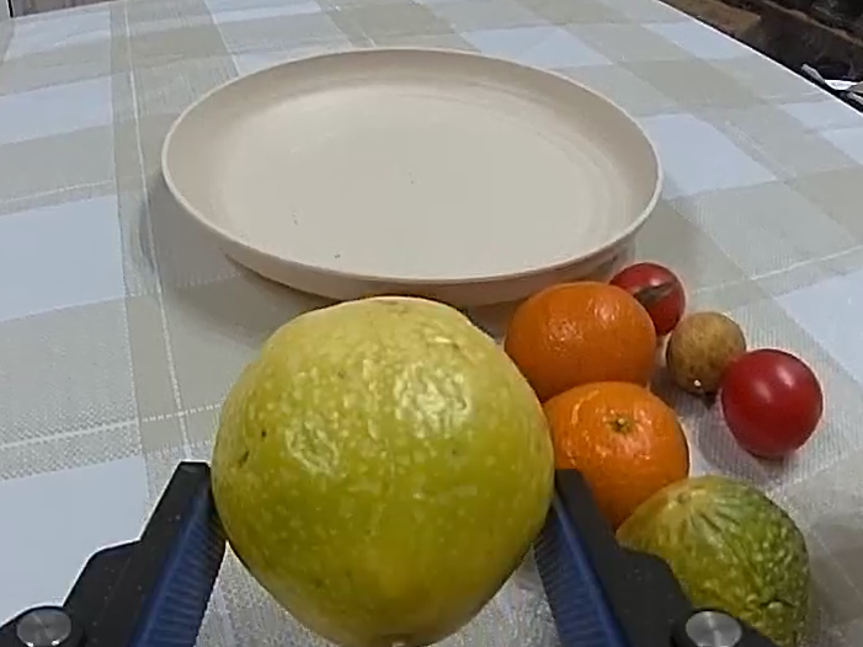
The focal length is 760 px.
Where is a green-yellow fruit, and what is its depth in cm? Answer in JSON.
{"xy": [381, 449], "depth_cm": 10.0}
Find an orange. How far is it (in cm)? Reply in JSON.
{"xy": [613, 433], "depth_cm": 17.7}
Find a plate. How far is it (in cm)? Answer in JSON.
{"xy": [429, 171], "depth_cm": 35.4}
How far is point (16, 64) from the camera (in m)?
0.488
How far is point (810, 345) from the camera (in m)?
0.262
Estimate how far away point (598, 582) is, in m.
0.087
